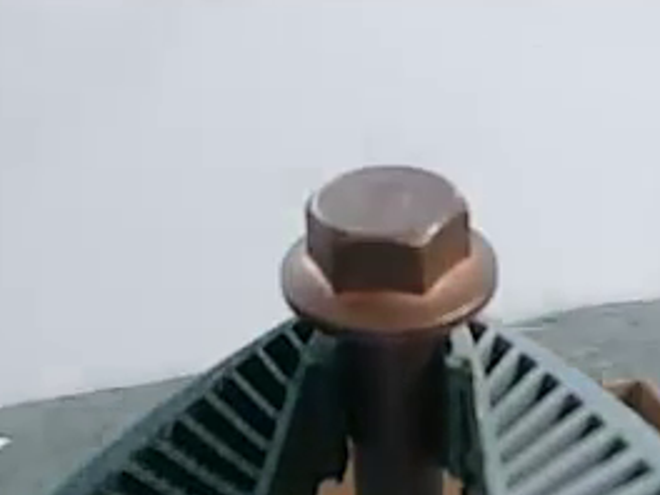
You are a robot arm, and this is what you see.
Farther one, the copper bolt located at <396, 441> or point <156, 486>?
=> Farther: the copper bolt located at <396, 441>
Length of the straight line joining point <248, 476> and the copper bolt located at <396, 441>? A rough figure will do.
=> About 30 mm.
depth of point <208, 423>
A rough figure will do.
=> Point <208, 423> sits about 118 mm away.
How far into the scene is point <476, 143>, counting from the camera? A rough figure will do.
=> Close to 608 mm.
Estimate depth: point <606, 26>. A rough figure will do.
=> Depth: 616 mm.
What's the range from the camera to point <158, 368>? A rough figure will do.
=> I'd estimate 580 mm.
